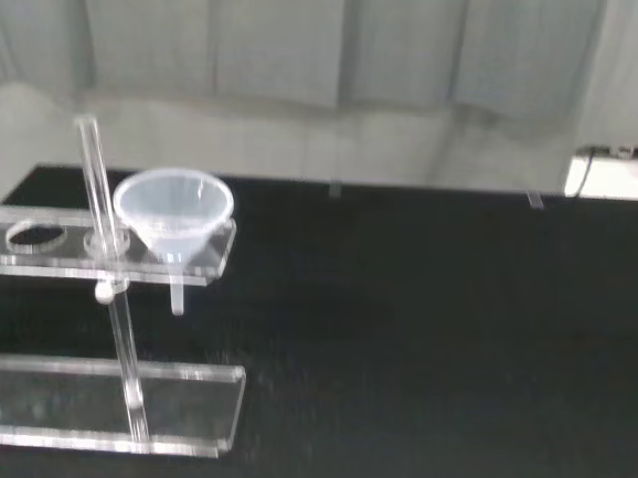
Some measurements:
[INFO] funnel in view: yes
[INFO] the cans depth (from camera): no cans visible
